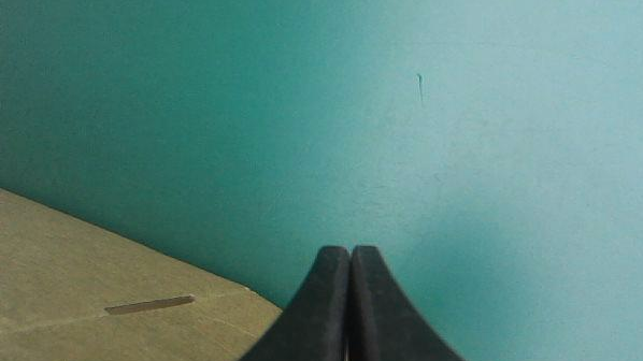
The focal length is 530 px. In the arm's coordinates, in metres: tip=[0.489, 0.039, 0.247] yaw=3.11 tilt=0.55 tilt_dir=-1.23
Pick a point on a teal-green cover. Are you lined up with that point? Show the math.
Teal-green cover: pixel (244, 91)
Going straight down, the gripper lands at: (412, 251)
Gap right in the picture ≈ -0.101 m
Gap up in the picture ≈ 0.092 m
Picture right, in the arm's axes = (cos(yaw), sin(yaw)) = (cos(3.11), sin(3.11)) = (-1.000, 0.032)
Picture up, in the arm's axes = (-sin(yaw), cos(yaw)) = (-0.032, -1.000)
Move = gap right · picture right + gap up · picture up = -0.101 · (-1.000, 0.032) + 0.092 · (-0.032, -1.000) = (0.098, -0.095) m
Goal = tip + move = (0.489, 0.039) + (0.098, -0.095) = (0.587, -0.056) m
Distance to move = √(0.098² + (-0.095)²) = 0.136 m
Lined up (within 0.02 m)? 0.136 ≥ 0.02, so no
